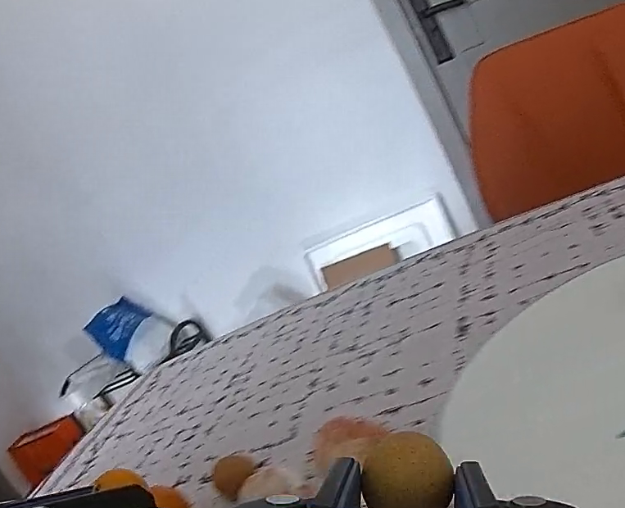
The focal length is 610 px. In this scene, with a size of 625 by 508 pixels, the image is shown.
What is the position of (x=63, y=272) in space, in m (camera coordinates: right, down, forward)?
(-0.971, 0.049, 2.241)

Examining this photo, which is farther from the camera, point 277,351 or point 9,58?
point 9,58

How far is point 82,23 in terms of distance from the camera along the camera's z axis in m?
1.89

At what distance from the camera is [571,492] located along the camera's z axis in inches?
7.93

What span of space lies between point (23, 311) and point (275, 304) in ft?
3.88

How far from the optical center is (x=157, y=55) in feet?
6.13

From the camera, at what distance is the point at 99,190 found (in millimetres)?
2082

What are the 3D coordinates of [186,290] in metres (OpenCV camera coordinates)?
(-0.447, 0.121, 2.131)

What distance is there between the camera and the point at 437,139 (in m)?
1.74

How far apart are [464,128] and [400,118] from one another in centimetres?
18.7

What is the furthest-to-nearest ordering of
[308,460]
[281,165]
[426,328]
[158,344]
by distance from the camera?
1. [158,344]
2. [281,165]
3. [426,328]
4. [308,460]

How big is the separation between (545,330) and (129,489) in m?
0.20

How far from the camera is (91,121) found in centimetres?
200.4

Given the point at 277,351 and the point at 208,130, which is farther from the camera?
the point at 208,130

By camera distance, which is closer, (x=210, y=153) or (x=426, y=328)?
(x=426, y=328)

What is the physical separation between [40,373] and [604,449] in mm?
2614

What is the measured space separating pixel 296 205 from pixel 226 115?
0.36 metres

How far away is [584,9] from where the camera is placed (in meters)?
1.50

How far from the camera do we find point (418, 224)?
1816 millimetres

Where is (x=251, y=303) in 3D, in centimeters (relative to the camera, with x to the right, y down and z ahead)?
(-20.7, 16.5, 207.3)

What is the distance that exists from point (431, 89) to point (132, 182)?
1.04 m

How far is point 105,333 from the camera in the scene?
6.593ft

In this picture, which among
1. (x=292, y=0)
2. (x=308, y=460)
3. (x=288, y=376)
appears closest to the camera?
(x=308, y=460)
